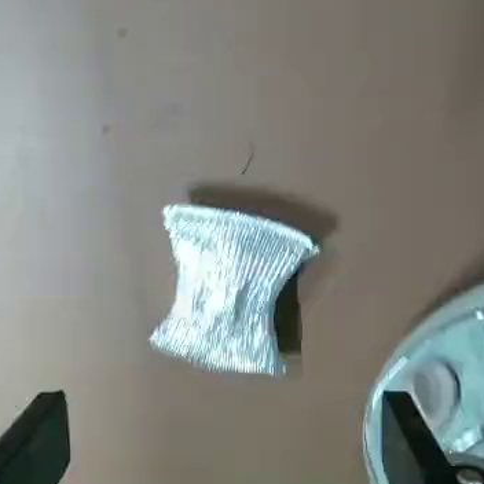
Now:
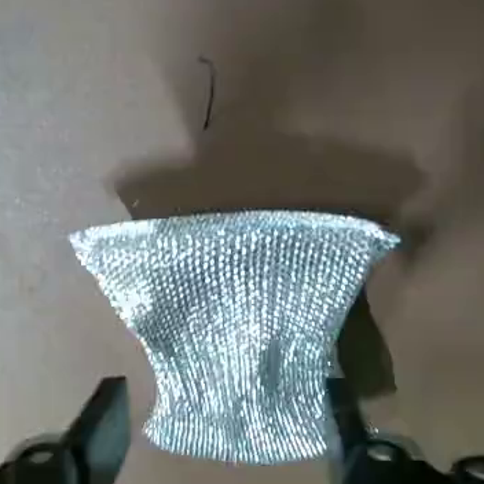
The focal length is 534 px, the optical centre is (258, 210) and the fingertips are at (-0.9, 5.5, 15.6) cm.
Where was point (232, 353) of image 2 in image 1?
[222, 293]
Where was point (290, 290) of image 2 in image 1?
[260, 262]
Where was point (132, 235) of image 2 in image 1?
[194, 213]
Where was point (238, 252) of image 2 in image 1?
[239, 235]
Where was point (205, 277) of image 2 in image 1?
[220, 244]
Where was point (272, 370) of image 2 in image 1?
[240, 304]
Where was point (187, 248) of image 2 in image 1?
[220, 229]
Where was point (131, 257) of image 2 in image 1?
[189, 225]
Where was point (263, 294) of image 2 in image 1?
[246, 261]
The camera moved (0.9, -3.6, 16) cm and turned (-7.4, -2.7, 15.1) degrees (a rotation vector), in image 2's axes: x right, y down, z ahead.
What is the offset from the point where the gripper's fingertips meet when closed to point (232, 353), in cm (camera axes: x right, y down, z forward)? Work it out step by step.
In image 1: (222, 293)
Lens distortion: small
Corrected for the turn = (222, 293) rotated by (7.4, 2.7, -15.1) degrees = (261, 227)
Shift in y = 227 − 353 = -126 px
Pixels from centre = 227 − 210 = 17 px
Depth = (focal length × move down − pixels from centre × move ahead) ÷ shift = (534 × (-3.6) − 17 × 16) ÷ (-126) = (-1922.4 − 272) ÷ (-126) = -2194.4 ÷ (-126) = 17.4 cm
Right of the camera = (x − centre x) × depth ÷ focal length = (232 − 258) × 17.4 ÷ 534 = -0.8 cm
Down from the camera = (y − centre y) × depth ÷ focal length = (353 − 210) × 17.4 ÷ 534 = 4.7 cm
Offset = (right, down, depth) − fingertips = (-0.8, 4.7, 17.4) − (-0.9, 5.5, 15.6) = (0.1, -0.8, 1.8) cm
Between the fingers? no
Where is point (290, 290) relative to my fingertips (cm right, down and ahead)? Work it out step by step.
In image 1: (260, 262)
Lens distortion: small
Corrected for the turn = (260, 262) rotated by (7.4, 2.7, -15.1) degrees = (289, 188)
Shift in y = 188 − 290 = -102 px
Pixels from centre = 188 − 210 = -22 px
Depth = (focal length × move down − pixels from centre × move ahead) ÷ shift = (534 × (-3.6) − (-22) × 16) ÷ (-102) = (-1922.4 − (-352)) ÷ (-102) = -1570.4 ÷ (-102) = 15.4 cm
Right of the camera = (x − centre x) × depth ÷ focal length = (290 − 258) × 15.4 ÷ 534 = 0.9 cm
Down from the camera = (y − centre y) × depth ÷ focal length = (290 − 210) × 15.4 ÷ 534 = 2.3 cm
Offset = (right, down, depth) − fingertips = (0.9, 2.3, 15.4) − (-0.9, 5.5, 15.6) = (1.8, -3.2, -0.2) cm
Between the fingers? no
